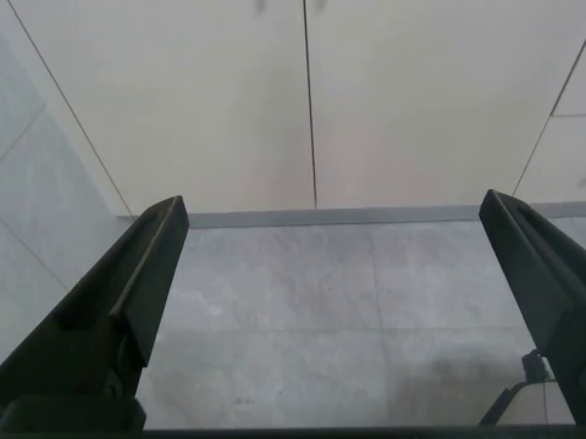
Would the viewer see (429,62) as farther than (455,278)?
No

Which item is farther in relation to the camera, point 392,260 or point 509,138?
point 392,260

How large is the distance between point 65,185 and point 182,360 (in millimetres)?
402

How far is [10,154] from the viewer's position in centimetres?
61.8

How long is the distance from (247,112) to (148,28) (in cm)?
19.5

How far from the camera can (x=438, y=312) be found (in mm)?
832

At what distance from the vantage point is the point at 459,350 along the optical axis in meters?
0.78

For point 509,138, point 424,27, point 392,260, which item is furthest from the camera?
point 392,260

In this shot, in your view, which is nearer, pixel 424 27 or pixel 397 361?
pixel 424 27

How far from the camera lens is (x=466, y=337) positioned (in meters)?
0.79

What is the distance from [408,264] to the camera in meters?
0.92

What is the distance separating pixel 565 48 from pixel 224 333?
31.12 inches

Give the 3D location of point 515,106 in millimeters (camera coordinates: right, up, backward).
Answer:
(384, 194, -670)

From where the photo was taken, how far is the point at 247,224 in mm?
1032

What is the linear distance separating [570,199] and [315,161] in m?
0.56

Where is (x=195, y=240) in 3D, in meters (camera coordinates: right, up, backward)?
(-0.242, -0.053, -1.014)

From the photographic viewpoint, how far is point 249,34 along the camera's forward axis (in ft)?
1.95

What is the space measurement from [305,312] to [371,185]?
30.5 centimetres

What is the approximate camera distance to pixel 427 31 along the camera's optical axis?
1.898 ft

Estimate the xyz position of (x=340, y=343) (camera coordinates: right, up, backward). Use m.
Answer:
(0.097, -0.252, -0.808)

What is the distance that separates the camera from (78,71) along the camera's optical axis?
0.65 m

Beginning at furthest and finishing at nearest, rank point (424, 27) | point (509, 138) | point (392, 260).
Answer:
1. point (392, 260)
2. point (509, 138)
3. point (424, 27)

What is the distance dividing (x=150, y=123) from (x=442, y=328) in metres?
0.69
